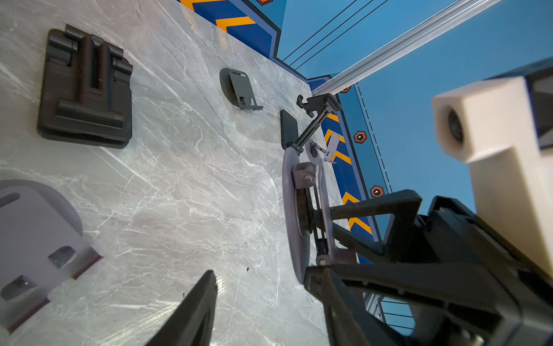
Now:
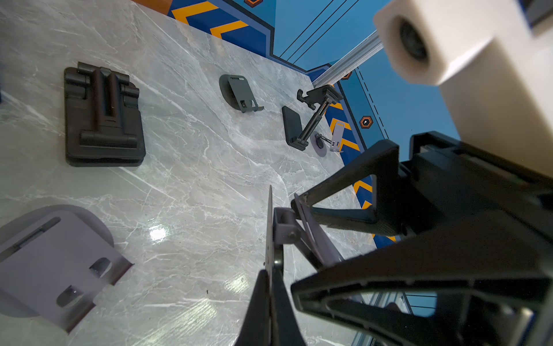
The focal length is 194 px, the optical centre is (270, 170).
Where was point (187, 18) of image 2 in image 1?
[194, 5]
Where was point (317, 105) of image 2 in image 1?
[316, 113]
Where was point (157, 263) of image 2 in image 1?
[131, 259]
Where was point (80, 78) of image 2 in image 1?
[67, 42]
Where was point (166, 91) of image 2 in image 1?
[163, 74]
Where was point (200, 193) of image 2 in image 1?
[188, 186]
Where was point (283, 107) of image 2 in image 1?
[282, 111]
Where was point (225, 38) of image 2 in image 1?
[231, 32]
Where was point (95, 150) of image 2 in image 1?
[73, 124]
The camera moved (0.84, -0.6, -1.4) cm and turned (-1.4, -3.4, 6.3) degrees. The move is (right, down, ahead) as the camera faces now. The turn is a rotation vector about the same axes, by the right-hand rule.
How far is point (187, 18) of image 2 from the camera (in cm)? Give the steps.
Match in image 1: (194, 5)
Lens distortion: small, but non-square pixels can throw off triangulation
Depth by eye ≈ 39.3 cm
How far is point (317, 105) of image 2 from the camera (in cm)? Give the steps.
Match in image 1: (316, 113)
Lens distortion: small
Corrected for the turn = (316, 113) rotated by (1.4, 3.4, -6.3) degrees = (322, 101)
Parallax in x = 322 - 317 = 5 px, too small to triangulate
Depth by eye ≈ 54.6 cm
